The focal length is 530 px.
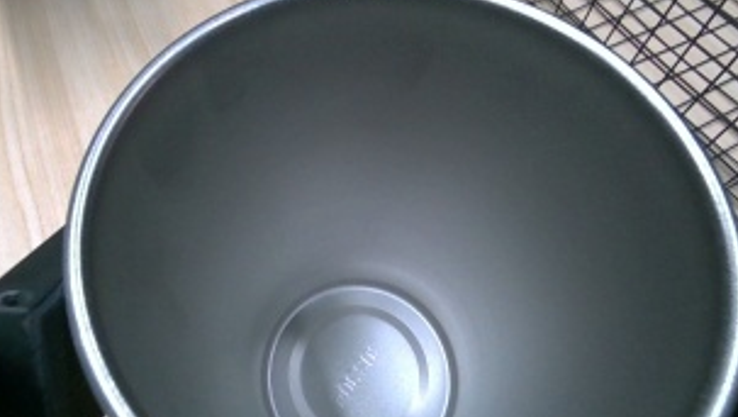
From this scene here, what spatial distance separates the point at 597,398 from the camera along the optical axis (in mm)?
73

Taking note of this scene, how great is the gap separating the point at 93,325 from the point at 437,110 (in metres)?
0.06

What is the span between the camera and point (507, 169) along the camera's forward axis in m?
0.09

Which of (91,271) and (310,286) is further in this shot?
(310,286)

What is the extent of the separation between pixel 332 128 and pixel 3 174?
6.54 inches

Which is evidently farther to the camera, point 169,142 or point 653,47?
point 653,47

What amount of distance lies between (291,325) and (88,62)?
0.554 ft

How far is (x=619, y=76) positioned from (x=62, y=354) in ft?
0.26

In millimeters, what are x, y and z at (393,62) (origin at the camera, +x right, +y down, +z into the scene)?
(4, -24, 85)

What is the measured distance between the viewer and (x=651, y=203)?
0.07 meters

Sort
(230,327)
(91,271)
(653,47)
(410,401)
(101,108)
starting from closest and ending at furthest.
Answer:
(91,271), (230,327), (410,401), (101,108), (653,47)

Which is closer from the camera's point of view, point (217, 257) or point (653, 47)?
point (217, 257)

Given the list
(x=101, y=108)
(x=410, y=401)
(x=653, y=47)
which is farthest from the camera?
(x=653, y=47)

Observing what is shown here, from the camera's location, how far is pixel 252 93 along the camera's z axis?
0.08 m

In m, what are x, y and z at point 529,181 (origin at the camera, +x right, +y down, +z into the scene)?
(0.026, -0.004, 0.089)

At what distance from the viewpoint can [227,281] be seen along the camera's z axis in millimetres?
96

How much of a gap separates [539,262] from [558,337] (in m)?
0.01

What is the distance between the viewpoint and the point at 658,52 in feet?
0.80

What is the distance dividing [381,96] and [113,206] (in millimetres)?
47

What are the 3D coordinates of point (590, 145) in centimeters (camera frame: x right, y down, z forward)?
(3.1, -0.9, 7.8)

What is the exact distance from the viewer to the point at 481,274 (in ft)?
0.34

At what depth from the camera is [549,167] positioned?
3.34 inches

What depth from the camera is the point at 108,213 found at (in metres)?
0.06
